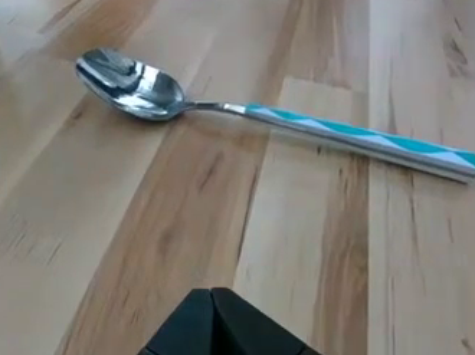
Q: If the image were rotated a full 360 degrees, which side would the teal-and-white handle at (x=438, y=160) be on, right or left? Answer in JSON.
A: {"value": "right"}
Q: If the teal-and-white handle were shoved to the right across the picture, would it head toward the edge or the middle? Answer in JSON.
A: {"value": "the edge"}
